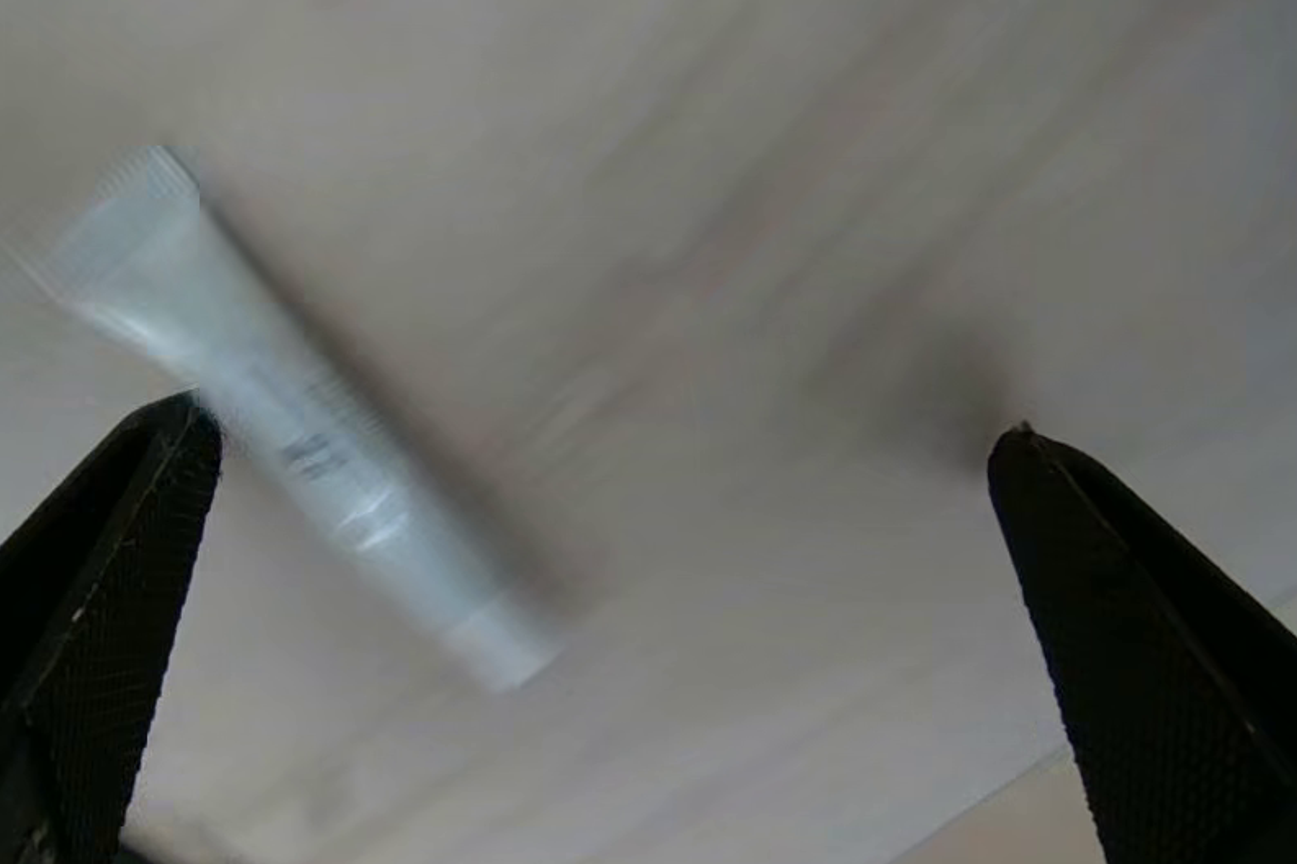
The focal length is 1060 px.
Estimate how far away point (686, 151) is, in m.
0.111
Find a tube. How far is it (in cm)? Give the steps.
Pixel: (287, 408)
Opposite edges: (90, 201), (555, 629)
Apparent span = √((555 - 90)² + (629 - 201)²) = 632 px
Actual span ≈ 7.4 cm
Depth = focal length · actual span / apparent span = 1060 · 7.4 / 632 = 12.4 cm
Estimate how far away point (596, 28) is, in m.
0.106
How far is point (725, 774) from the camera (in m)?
0.143
